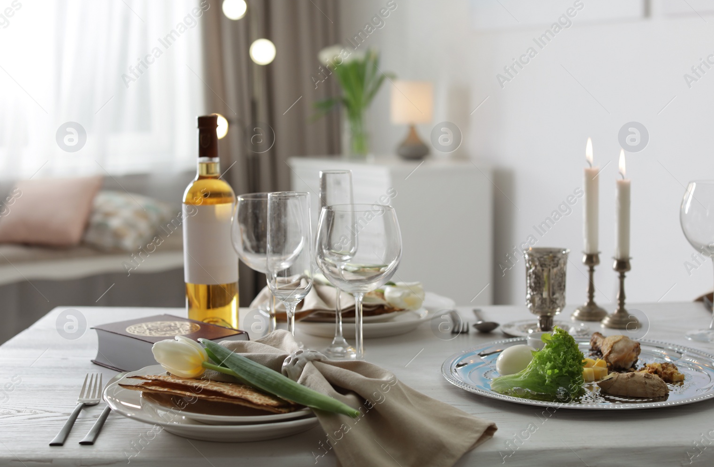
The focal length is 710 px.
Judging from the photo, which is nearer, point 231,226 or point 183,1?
point 231,226

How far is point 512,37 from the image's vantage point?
282 cm

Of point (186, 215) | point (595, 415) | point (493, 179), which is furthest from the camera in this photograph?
point (493, 179)

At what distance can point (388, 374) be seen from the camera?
2.65ft

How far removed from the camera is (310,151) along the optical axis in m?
4.12

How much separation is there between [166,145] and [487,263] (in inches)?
76.3

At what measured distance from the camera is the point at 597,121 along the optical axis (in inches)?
95.0

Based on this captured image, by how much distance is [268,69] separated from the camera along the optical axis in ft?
13.2

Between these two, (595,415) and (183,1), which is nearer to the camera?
(595,415)

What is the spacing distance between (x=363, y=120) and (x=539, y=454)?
2967 millimetres

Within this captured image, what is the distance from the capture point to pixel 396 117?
3292 mm

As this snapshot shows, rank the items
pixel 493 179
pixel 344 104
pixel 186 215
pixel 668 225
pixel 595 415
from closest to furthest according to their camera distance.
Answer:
pixel 595 415, pixel 186 215, pixel 668 225, pixel 493 179, pixel 344 104

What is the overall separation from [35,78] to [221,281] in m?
2.91

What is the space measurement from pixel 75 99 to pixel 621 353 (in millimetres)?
3338

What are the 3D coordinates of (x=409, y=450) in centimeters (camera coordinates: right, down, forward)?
(5, 22, 71)

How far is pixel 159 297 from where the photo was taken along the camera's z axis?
3.66 metres

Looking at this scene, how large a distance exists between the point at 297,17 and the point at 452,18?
3.79 feet

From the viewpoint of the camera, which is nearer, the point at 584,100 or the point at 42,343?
the point at 42,343

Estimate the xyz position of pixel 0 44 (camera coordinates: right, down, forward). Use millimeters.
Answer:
(-1724, -915, 3401)

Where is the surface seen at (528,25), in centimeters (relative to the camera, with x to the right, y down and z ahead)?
(65, -79, 269)

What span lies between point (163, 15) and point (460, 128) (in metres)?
1.73

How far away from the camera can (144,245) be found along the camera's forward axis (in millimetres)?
3385

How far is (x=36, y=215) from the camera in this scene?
325 cm
